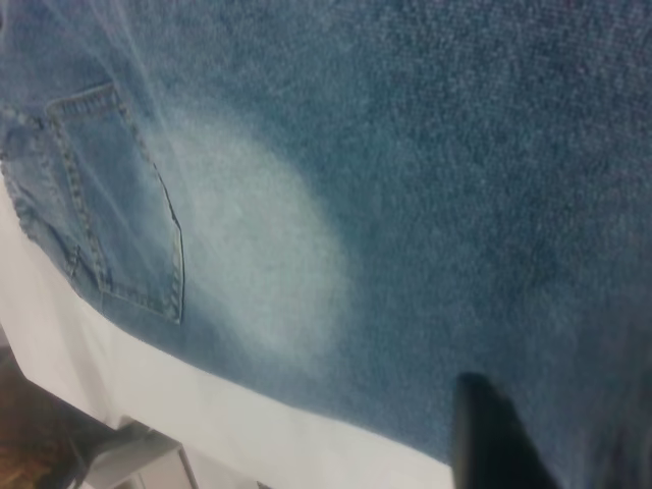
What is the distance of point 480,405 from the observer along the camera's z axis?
0.386 ft

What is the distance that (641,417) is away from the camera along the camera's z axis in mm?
117

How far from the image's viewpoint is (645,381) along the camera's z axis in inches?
4.68

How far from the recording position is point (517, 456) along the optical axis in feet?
0.303
